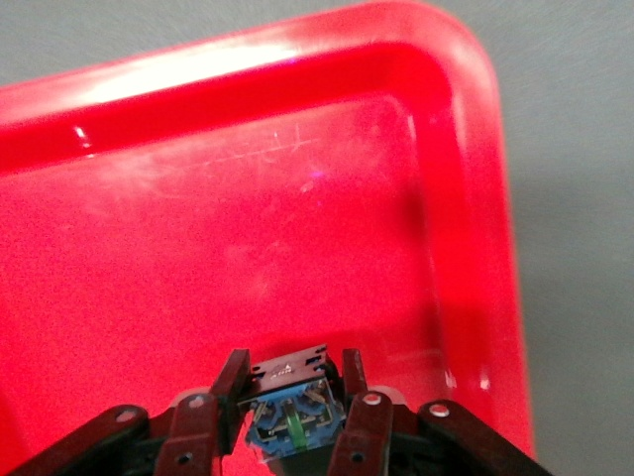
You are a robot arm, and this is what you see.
- Is the separation between the point at (613, 363) and the camera under 300 millimeters?
- yes
- Any idea how far the point at (245, 57) is from the point at (158, 127), in millimetres? Roughly is fine. Answer in a sentence.
- The 3D distance between the point at (245, 57) and the point at (158, 127) comes to 51 millimeters.
- depth of the point at (161, 186)
(in millimetres) Roughly is fine. Answer in a sentence.
- From the viewpoint of this photo, the point at (161, 186) is 165 millimeters away.
- Quick check: how far is the point at (161, 186) from the point at (613, 363), in millimetres? Roughly is fine. Answer in a sentence.
- The vector from the point at (161, 186) to the point at (613, 363) has a length of 223 millimeters.
- Between the point at (245, 57) and the point at (158, 127), which is nearer the lens? Answer in a sentence.
- Comparing the point at (158, 127) with the point at (245, 57), the nearer to the camera is the point at (245, 57).
